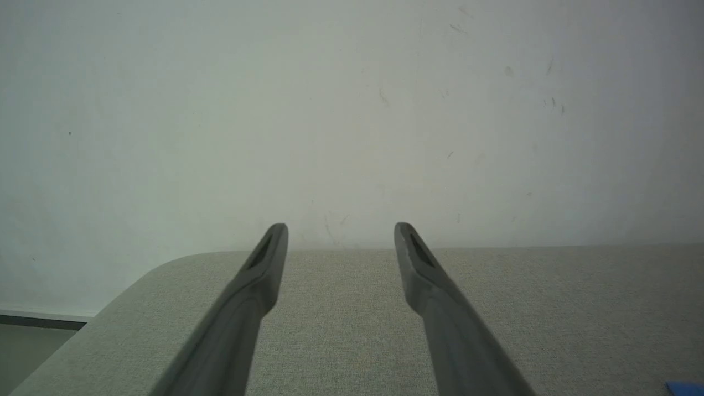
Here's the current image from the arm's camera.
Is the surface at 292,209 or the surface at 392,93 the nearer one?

The surface at 392,93

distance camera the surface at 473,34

Around 0.398 meters

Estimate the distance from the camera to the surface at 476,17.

Around 0.388 meters

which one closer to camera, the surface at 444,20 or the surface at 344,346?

The surface at 344,346

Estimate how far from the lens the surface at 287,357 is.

Around 0.258 meters

